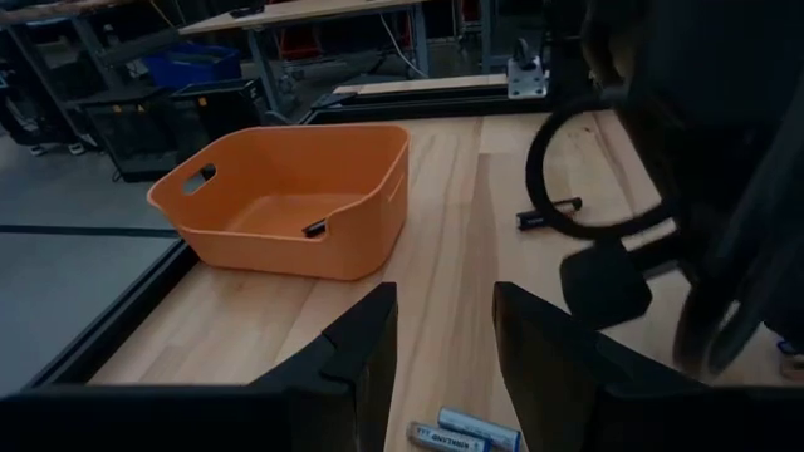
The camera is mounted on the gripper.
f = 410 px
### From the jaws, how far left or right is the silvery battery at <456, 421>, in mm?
17 mm to the right

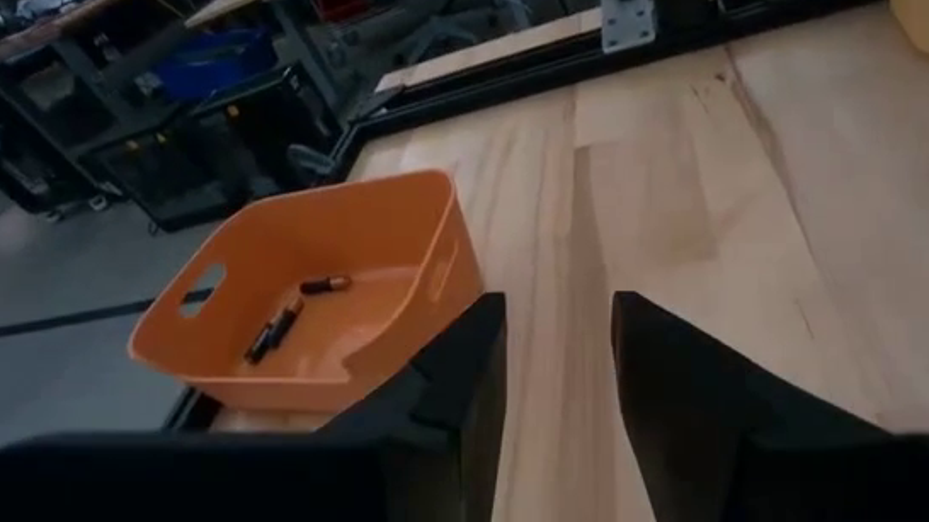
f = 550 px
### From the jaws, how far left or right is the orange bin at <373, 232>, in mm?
111 mm to the left

